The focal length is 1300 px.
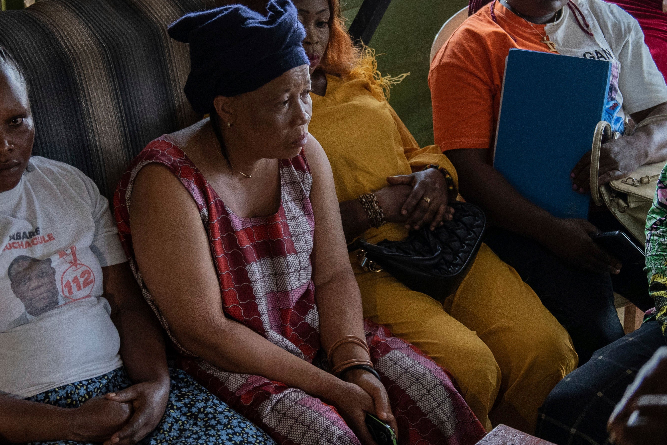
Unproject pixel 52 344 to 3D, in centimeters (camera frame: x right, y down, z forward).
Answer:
(-54, 24, 259)

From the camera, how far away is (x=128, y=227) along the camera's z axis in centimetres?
275

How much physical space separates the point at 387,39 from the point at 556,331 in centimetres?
164

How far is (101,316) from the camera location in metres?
2.69

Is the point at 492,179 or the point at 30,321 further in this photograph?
the point at 492,179

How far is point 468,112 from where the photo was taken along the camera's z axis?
3.24 meters

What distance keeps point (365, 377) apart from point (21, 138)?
843mm

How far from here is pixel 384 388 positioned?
2773mm

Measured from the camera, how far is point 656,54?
386cm

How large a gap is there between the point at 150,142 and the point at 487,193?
32.6 inches

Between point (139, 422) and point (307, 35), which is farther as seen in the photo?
point (307, 35)

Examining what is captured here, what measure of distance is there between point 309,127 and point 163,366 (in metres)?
0.75

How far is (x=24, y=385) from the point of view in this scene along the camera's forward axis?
100 inches

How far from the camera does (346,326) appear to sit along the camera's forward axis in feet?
9.28

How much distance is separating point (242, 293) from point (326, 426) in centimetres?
36

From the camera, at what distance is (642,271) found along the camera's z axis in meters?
3.11

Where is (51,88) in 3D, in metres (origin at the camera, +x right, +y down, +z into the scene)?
(-0.60, -0.29, 2.85)

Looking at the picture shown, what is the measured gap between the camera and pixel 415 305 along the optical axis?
2996mm

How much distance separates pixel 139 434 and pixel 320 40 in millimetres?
1074

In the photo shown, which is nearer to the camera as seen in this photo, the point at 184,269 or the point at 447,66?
the point at 184,269

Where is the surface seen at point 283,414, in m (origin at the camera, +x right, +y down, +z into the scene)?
(-0.10, 0.38, 2.59)
